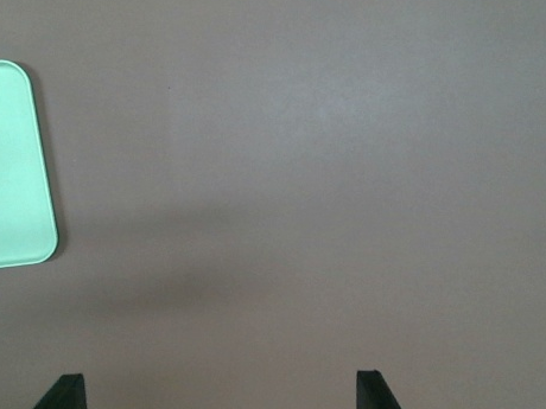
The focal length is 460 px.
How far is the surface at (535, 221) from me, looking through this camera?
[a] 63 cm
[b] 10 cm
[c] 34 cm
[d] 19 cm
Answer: [a] 63 cm
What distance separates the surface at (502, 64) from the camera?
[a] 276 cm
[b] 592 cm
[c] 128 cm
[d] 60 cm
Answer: [d] 60 cm
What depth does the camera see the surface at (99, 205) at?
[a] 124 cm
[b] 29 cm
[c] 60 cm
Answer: [c] 60 cm
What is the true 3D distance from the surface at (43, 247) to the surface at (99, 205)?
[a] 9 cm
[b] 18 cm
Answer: [a] 9 cm
